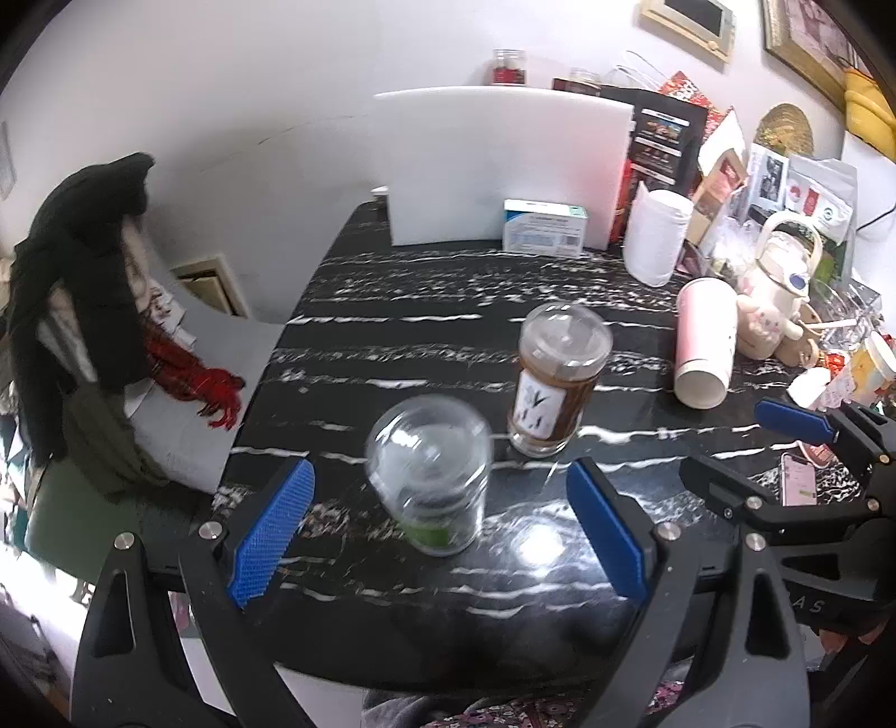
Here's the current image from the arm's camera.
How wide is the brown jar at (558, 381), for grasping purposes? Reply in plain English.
Around 2.1 inches, I'd say.
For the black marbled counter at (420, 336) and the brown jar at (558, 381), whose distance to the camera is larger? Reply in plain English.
I'd go with the black marbled counter.
